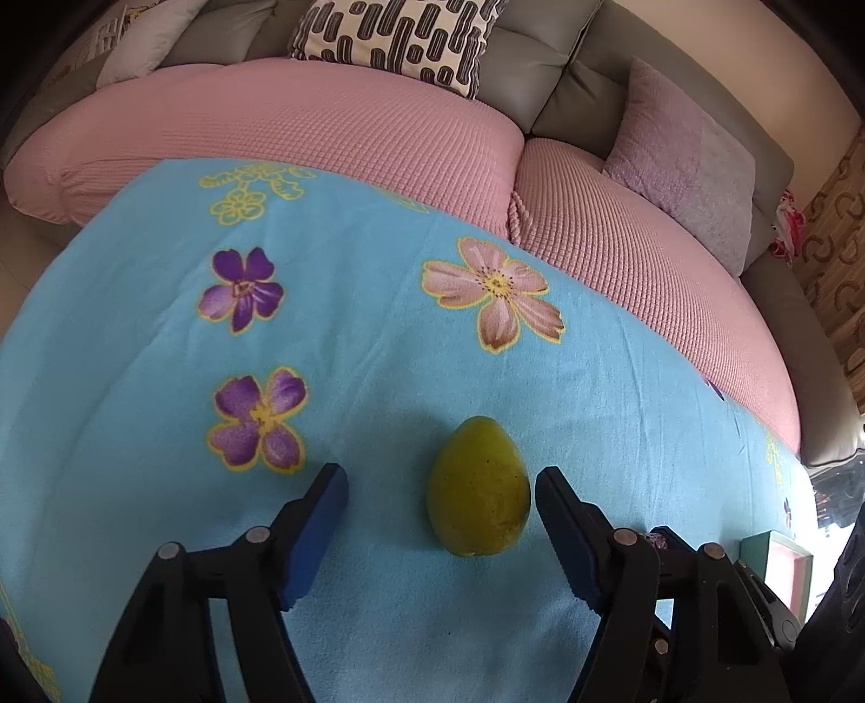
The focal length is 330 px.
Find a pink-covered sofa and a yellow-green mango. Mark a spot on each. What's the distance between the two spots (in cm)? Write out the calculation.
Pink-covered sofa: pixel (335, 136), depth ≈ 24.4 cm
Yellow-green mango: pixel (479, 495), depth ≈ 10.5 cm
Offset in the image plane ≈ 29.6 cm
Depth offset = 24.4 − 10.5 = 13.9 cm
Distance = √(offset in the image plane² + depth offset²) = √(29.6² + 13.9²) = 32.7 cm
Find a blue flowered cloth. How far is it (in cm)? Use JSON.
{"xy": [379, 336], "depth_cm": 14.4}
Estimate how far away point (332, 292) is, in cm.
14.5
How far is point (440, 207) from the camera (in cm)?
26.0
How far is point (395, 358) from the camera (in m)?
0.14
